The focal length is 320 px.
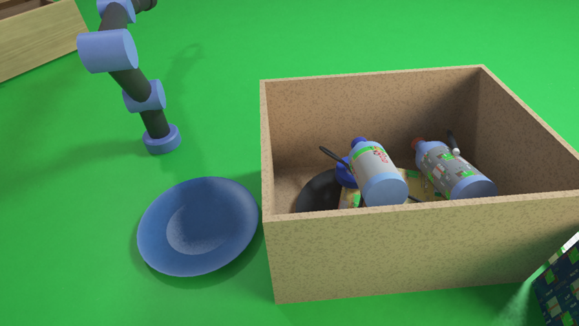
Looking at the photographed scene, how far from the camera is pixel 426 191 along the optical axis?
1.922 feet

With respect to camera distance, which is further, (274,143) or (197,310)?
(274,143)

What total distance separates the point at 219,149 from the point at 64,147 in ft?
1.273

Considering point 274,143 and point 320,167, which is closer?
point 274,143

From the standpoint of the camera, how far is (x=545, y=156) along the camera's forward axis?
1.448 ft

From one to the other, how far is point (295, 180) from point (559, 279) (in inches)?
17.77

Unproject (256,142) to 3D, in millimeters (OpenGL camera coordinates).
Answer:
(-79, 50, -774)

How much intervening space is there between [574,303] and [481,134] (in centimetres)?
28.5

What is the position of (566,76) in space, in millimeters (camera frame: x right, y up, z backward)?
(821, 258, -942)

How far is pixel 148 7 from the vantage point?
0.941 meters

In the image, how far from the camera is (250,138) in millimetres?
787

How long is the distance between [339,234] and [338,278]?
0.114 metres

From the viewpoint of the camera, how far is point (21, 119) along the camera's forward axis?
2.878 feet

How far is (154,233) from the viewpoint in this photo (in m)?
0.584

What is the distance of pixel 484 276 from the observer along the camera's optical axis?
1.587 ft

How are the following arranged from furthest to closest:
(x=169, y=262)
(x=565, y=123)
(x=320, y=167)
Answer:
1. (x=565, y=123)
2. (x=320, y=167)
3. (x=169, y=262)

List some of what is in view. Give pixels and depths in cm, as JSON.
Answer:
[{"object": "plate", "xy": [197, 226], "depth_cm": 60.0}, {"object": "bottle", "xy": [376, 174], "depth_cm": 45.3}, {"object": "pen", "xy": [452, 143], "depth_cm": 56.0}]

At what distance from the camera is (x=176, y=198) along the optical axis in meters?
0.642
